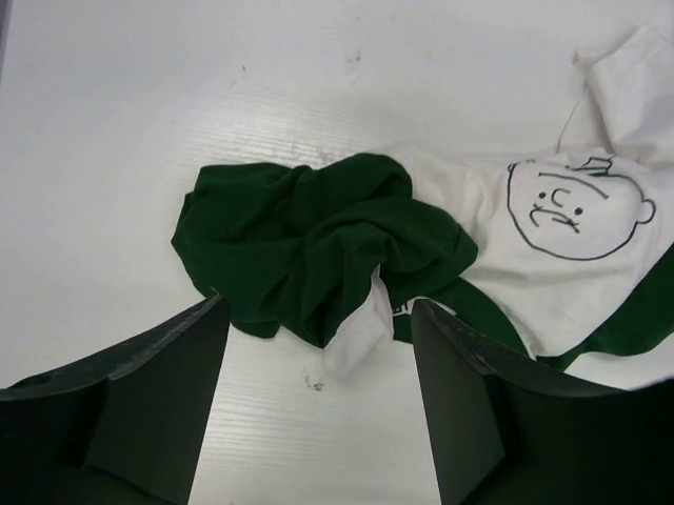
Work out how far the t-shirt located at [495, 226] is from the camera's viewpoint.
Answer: ~292 mm
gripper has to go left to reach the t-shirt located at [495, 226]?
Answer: No
